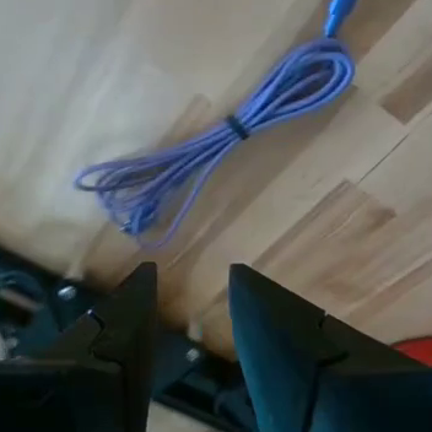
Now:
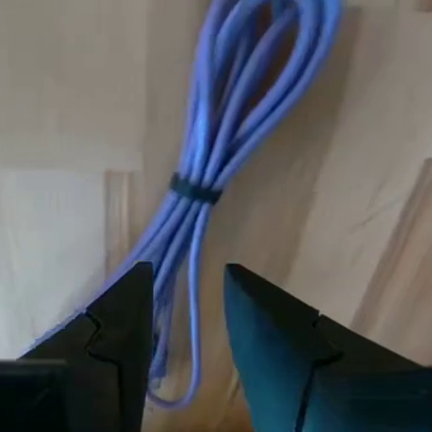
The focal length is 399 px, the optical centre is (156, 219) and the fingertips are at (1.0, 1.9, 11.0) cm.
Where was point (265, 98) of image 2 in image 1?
[297, 104]
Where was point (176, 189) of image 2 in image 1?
[229, 122]
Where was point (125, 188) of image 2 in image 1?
[201, 108]
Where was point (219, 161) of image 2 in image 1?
[259, 120]
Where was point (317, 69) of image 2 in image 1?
[326, 103]
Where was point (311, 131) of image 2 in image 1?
[304, 133]
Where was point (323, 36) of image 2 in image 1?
[337, 88]
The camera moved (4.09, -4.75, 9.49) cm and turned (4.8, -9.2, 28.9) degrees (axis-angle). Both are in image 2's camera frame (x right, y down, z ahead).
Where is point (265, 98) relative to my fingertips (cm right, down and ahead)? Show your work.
Match in image 1: (297, 104)
Lens distortion: small
Without the rotation = (297, 104) rotated by (-4.8, 9.2, -28.9) degrees = (296, 62)
Shift in y = 62 − 98 = -36 px
Pixels from centre = 62 − 219 = -157 px
Depth = (focal length × move down − pixels from centre × move ahead) ÷ shift = (399 × (-4.75) − (-157) × 9.49) ÷ (-36) = (-1895.25 − (-1489.93)) ÷ (-36) = -405.32 ÷ (-36) = 11.3 cm
Right of the camera = (x − centre x) × depth ÷ focal length = (265 − 156) × 11.3 ÷ 399 = 3.1 cm
Down from the camera = (y − centre y) × depth ÷ focal length = (98 − 219) × 11.3 ÷ 399 = -3.4 cm
From the fingertips = (right, down, depth) − fingertips = (3.1, -3.4, 11.3) − (1.0, 1.9, 11.0) = (2.1, -5.3, 0.3) cm
Between the fingers? no
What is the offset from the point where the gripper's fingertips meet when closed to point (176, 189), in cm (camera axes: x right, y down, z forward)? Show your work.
Match in image 1: (229, 122)
Lens distortion: small
Without the rotation = (229, 122) rotated by (-4.8, 9.2, -28.9) degrees = (243, 114)
Shift in y = 114 − 189 = -75 px
Pixels from centre = 114 − 219 = -105 px
Depth = (focal length × move down − pixels from centre × move ahead) ÷ shift = (399 × (-4.75) − (-105) × 9.49) ÷ (-75) = (-1895.25 − (-996.45)) ÷ (-75) = -898.8 ÷ (-75) = 12.0 cm
Right of the camera = (x − centre x) × depth ÷ focal length = (176 − 156) × 12.0 ÷ 399 = 0.6 cm
Down from the camera = (y − centre y) × depth ÷ focal length = (189 − 219) × 12.0 ÷ 399 = -0.9 cm
From the fingertips = (right, down, depth) − fingertips = (0.6, -0.9, 12.0) − (1.0, 1.9, 11.0) = (-0.4, -2.8, 1.0) cm
Between the fingers? no
